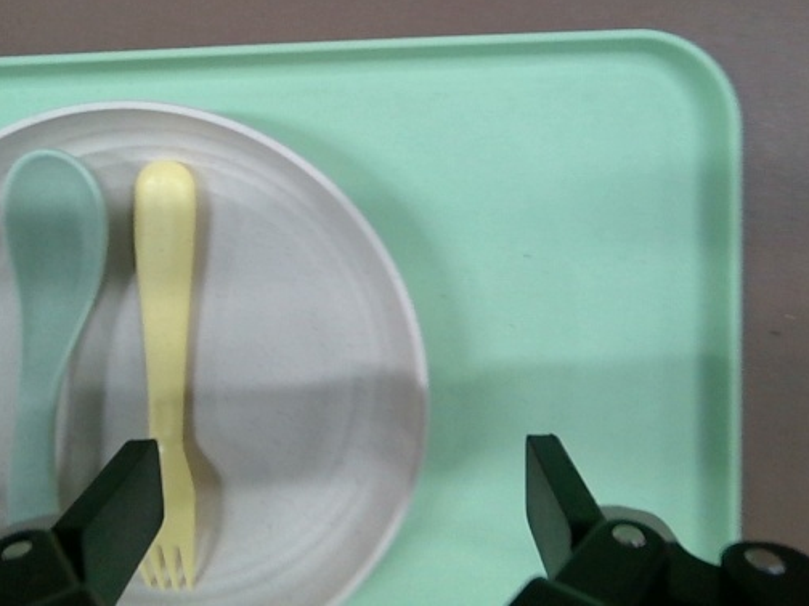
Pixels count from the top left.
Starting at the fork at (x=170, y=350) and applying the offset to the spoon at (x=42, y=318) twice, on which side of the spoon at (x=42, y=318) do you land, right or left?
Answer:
Left
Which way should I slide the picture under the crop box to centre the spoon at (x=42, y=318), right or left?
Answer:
Right
